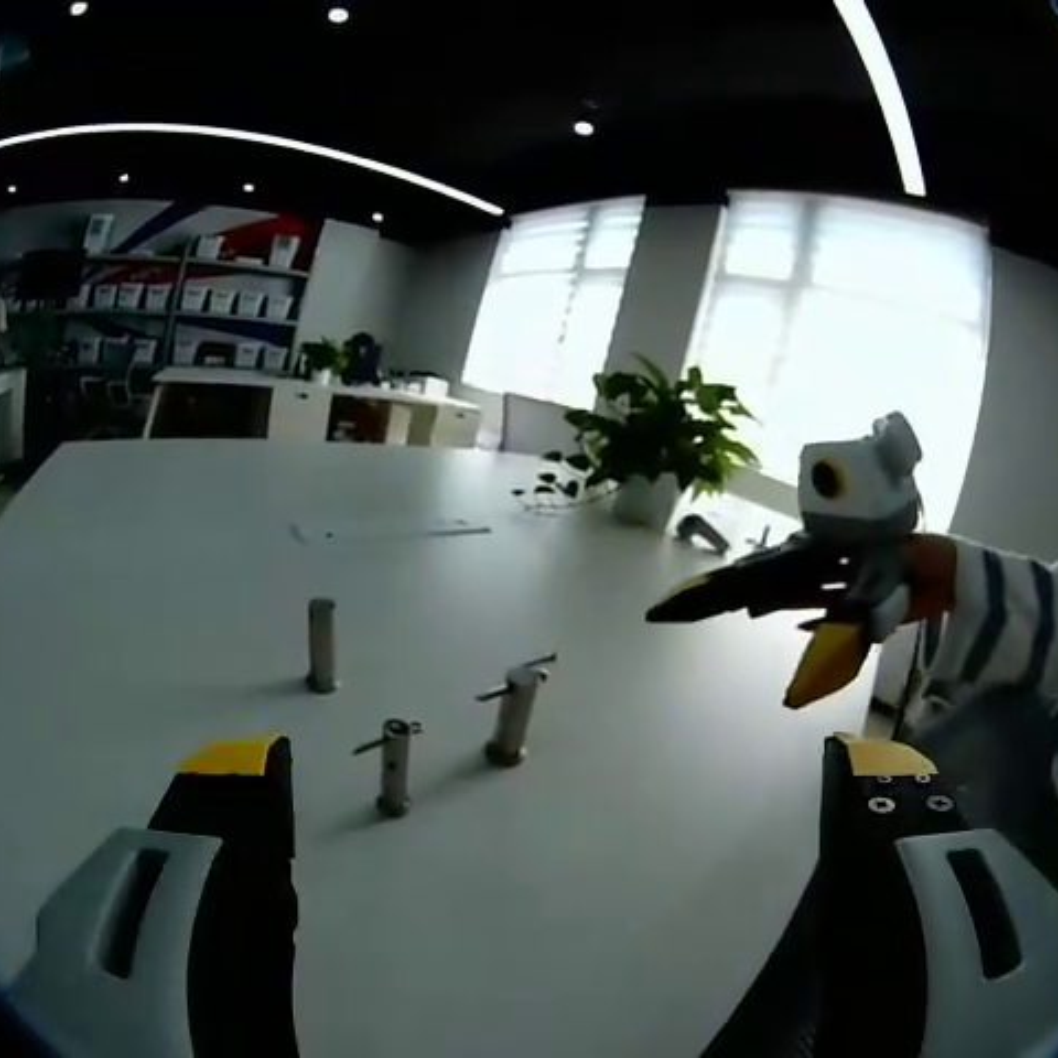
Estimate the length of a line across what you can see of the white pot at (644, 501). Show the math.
Actual size: about 13.5 cm
Opposite edges: (618, 491), (678, 507)
Size in pixels = sqrt((678 - 618)^2 + (507 - 491)^2) = 62 px
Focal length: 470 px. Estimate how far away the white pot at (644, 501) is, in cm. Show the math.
Depth = focal length * actual size / size in pixels = 470 * 13.5 / 62 = 102.3 cm
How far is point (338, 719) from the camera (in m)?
0.263
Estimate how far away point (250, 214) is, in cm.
336.3
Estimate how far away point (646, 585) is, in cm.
64.8
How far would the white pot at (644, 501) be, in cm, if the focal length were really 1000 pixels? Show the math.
Depth = focal length * actual size / size in pixels = 1000 * 13.5 / 62 = 217.7 cm
